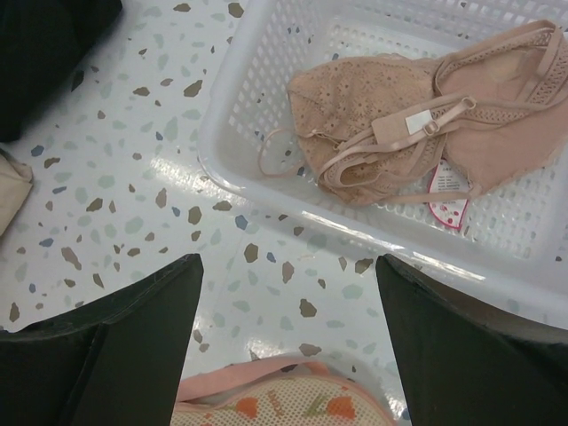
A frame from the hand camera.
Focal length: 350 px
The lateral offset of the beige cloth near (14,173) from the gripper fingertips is 29.3 cm to the left.
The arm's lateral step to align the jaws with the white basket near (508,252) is 20.8 cm to the right.
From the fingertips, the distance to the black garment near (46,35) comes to 38.8 cm.
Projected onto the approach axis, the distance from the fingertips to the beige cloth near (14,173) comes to 18.9 cm.
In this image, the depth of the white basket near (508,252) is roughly 33.0 cm.
